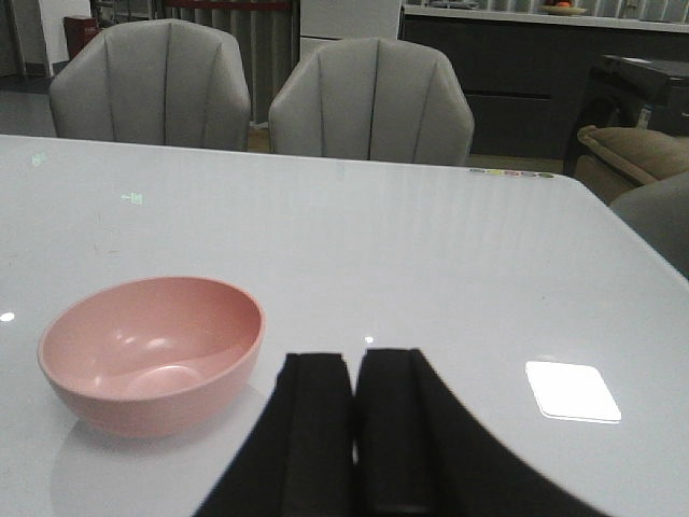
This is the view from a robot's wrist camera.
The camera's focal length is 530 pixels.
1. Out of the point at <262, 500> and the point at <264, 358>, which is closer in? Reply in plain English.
the point at <262, 500>
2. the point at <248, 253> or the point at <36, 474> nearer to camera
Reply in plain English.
The point at <36, 474> is closer to the camera.
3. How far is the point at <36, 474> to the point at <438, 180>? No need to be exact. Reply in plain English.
I get 644 millimetres.
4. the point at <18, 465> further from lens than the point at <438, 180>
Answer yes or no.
No
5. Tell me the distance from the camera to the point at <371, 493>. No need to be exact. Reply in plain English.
Roughly 77 millimetres.
